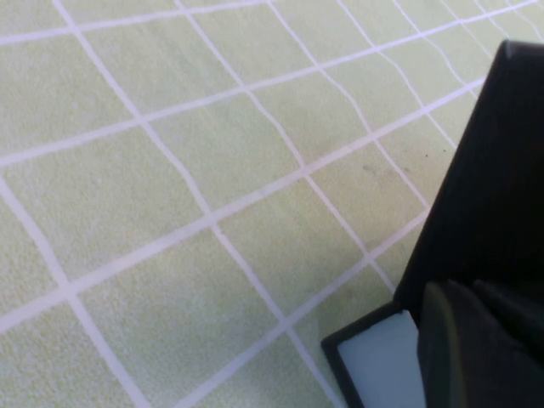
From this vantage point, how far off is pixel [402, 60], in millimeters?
approx. 264 mm
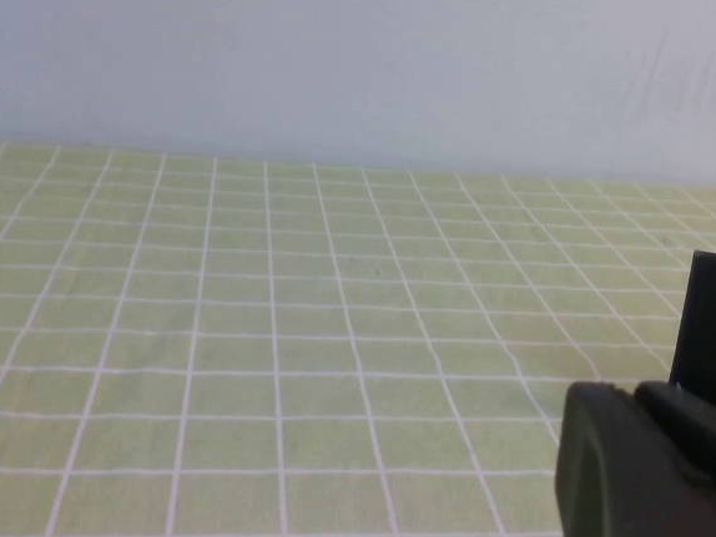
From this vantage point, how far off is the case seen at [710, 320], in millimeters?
approx. 380 mm
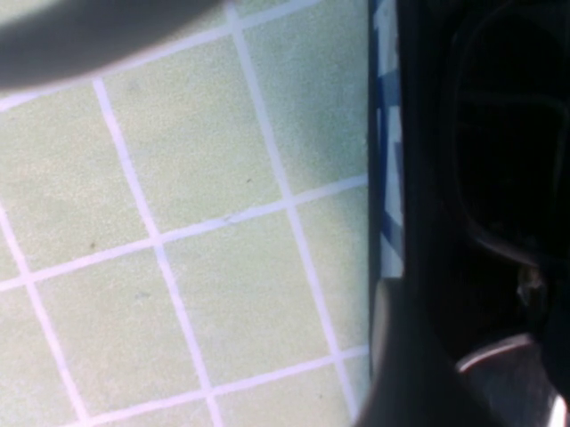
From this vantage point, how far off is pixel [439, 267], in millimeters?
approx. 145 mm
